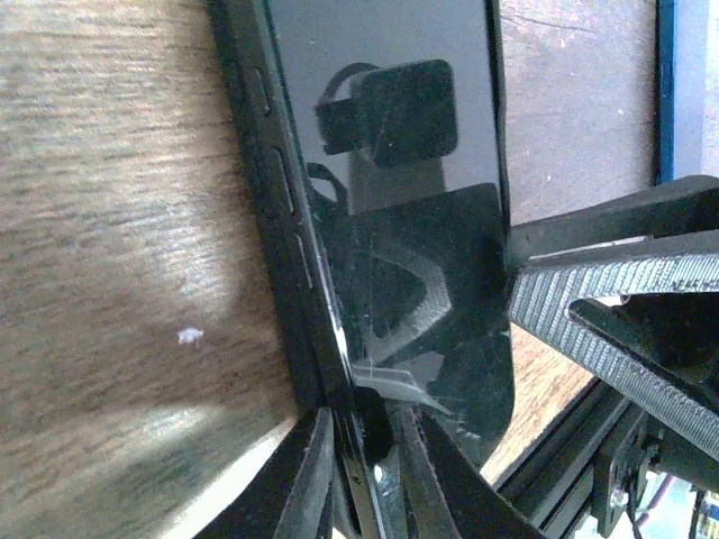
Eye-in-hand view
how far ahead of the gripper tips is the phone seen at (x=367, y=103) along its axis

2.1 centimetres

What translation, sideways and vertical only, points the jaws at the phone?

right: 0.0 centimetres / up: 6.5 centimetres

